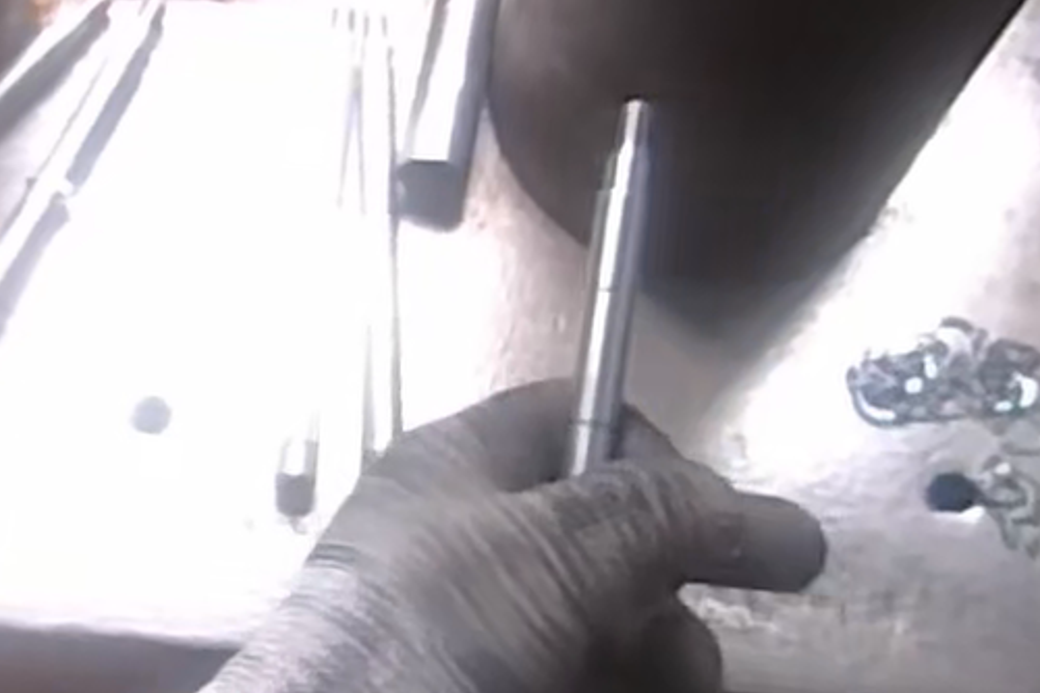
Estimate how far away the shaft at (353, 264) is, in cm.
45.2
